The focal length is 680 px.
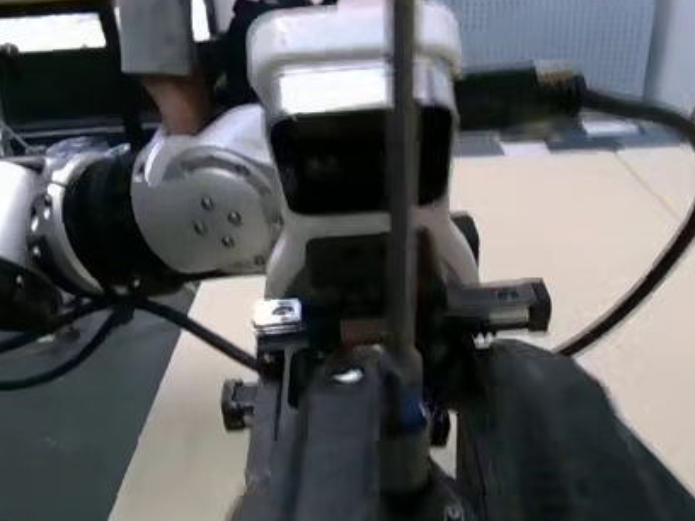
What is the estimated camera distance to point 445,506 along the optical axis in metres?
0.121

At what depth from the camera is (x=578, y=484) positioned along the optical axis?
0.209 ft

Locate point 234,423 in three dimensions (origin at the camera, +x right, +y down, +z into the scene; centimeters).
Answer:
(-3.1, 4.5, 18.5)

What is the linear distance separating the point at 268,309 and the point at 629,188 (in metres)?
0.529

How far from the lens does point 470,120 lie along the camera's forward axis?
0.155m

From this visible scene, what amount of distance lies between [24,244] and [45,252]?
0.013 meters

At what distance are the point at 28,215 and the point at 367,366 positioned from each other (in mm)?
272

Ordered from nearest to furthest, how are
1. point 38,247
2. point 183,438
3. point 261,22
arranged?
1. point 261,22
2. point 38,247
3. point 183,438

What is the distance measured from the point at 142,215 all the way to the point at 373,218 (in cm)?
13.9

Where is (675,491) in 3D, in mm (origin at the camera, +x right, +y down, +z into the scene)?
(33, 23, 65)

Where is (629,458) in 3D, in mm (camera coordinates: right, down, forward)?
(29, 20, 66)

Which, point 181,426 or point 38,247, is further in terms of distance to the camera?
point 181,426

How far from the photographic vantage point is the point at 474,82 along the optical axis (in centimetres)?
15.3

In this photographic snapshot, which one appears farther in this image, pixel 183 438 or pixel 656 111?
pixel 183 438

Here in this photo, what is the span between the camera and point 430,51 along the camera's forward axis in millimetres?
141

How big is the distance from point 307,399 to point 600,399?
0.113ft

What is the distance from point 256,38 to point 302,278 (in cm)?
6.4

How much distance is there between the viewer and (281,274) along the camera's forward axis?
190 mm

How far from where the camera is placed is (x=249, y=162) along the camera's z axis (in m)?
0.254

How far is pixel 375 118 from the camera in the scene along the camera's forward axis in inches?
5.51

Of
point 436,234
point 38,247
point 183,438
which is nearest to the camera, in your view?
point 436,234

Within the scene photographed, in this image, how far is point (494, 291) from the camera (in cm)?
16.7

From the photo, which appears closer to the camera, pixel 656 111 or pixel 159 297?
pixel 656 111
